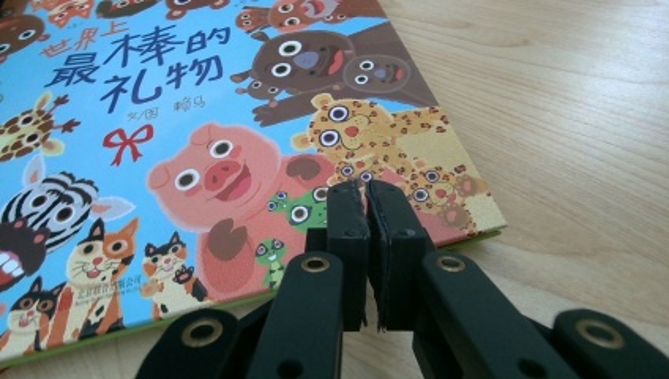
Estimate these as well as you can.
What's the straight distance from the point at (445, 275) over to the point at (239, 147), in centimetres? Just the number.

10.2

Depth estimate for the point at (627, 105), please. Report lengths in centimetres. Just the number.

15.5

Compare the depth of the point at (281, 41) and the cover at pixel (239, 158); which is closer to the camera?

cover at pixel (239, 158)

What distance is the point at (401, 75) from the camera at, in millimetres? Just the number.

163

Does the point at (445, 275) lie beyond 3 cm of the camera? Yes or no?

Yes.

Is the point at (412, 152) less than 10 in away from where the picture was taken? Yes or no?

Yes.

